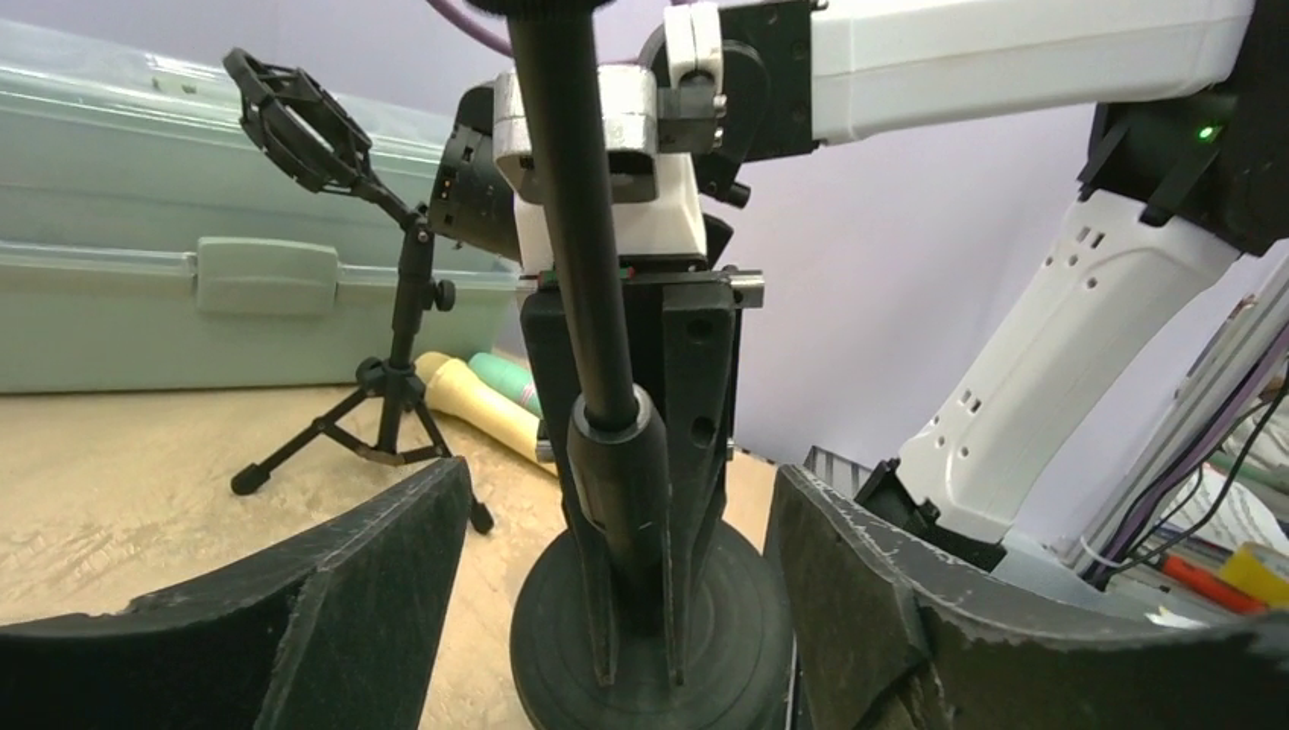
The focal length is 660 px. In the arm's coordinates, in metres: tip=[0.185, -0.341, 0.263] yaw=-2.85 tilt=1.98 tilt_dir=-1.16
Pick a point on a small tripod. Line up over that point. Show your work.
Small tripod: at (319, 155)
Where the gripper would land: (620, 476)
Offset right in the image ≈ -0.175 m
Offset up in the image ≈ 0.237 m
Image right, in the arm's axes = (cos(yaw), sin(yaw)) = (cos(-2.85), sin(-2.85)) = (-0.958, -0.287)
Image up, in the arm's axes = (-sin(yaw), cos(yaw)) = (0.287, -0.958)
Move = offset right × image right + offset up × image up = -0.175 × (-0.958, -0.287) + 0.237 × (0.287, -0.958) = (0.236, -0.177) m
Target = tip + move = (0.185, -0.341) + (0.236, -0.177) = (0.421, -0.518) m
Length of the move = √(0.236² + (-0.177)²) = 0.295 m
Already lined up (within 0.02 m)? 0.295 ≥ 0.02, so no
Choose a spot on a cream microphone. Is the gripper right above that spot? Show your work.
Cream microphone: at (458, 396)
Where the gripper would land: (620, 476)
Offset right in the image ≈ -0.107 m
Offset up in the image ≈ 0.383 m
Image right, in the arm's axes = (cos(yaw), sin(yaw)) = (cos(-2.85), sin(-2.85)) = (-0.958, -0.287)
Image up, in the arm's axes = (-sin(yaw), cos(yaw)) = (0.287, -0.958)
Move = offset right × image right + offset up × image up = -0.107 × (-0.958, -0.287) + 0.383 × (0.287, -0.958) = (0.212, -0.336) m
Target = tip + move = (0.185, -0.341) + (0.212, -0.336) = (0.397, -0.677) m
Length of the move = √(0.212² + (-0.336)²) = 0.397 m
Lined up (within 0.02 m)? 0.397 ≥ 0.02, so no
